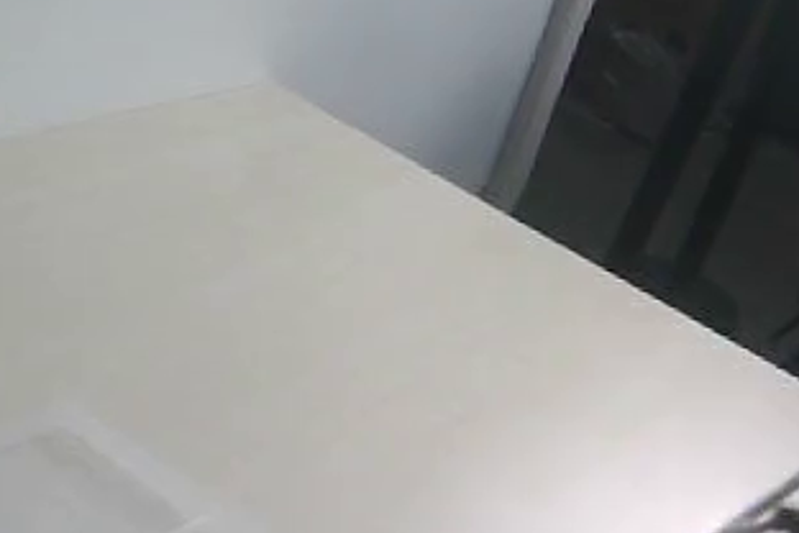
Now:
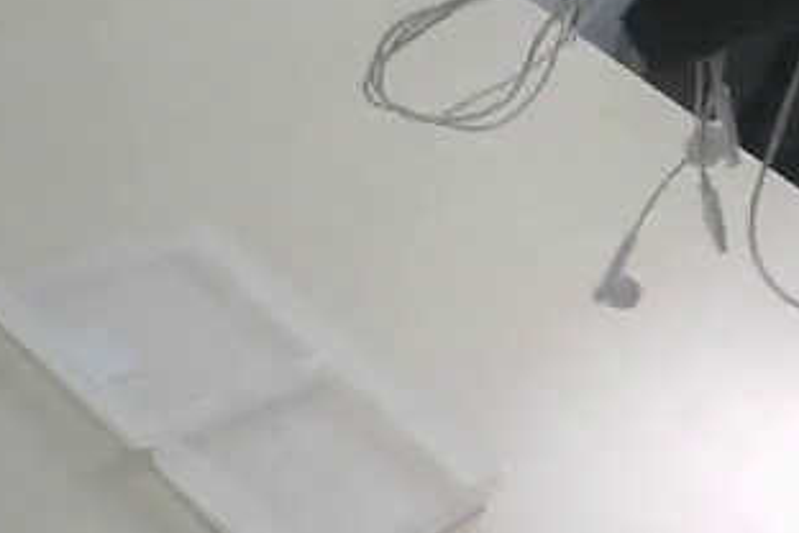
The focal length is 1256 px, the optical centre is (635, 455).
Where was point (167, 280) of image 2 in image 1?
[32, 462]
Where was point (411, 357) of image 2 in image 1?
[289, 513]
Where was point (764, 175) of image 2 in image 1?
[636, 297]
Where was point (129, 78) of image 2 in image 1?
out of view
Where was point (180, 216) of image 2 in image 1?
[43, 396]
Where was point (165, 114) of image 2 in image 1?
[24, 295]
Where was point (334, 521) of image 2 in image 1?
out of view
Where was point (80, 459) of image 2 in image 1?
out of view
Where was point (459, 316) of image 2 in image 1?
[337, 466]
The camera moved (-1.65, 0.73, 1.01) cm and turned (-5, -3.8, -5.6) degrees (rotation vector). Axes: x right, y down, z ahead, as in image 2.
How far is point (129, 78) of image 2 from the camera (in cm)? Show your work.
In image 1: out of view, so can't triangulate
Depth ≈ 64.3 cm
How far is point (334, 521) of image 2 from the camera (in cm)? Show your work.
In image 1: out of view, so can't triangulate
Depth ≈ 48.5 cm
